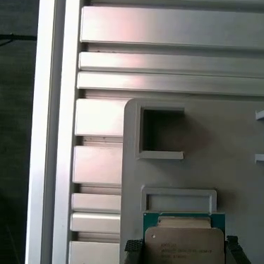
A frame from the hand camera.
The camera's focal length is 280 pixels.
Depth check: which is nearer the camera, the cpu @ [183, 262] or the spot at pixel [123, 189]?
Going with the cpu @ [183, 262].
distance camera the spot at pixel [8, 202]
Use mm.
Roughly 1138 mm from the viewpoint.
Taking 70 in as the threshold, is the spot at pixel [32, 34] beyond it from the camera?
No
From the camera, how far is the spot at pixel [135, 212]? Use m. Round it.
Approximately 0.22 m.
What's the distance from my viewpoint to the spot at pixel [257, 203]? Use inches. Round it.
8 in or so.
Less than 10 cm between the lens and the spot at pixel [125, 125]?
No
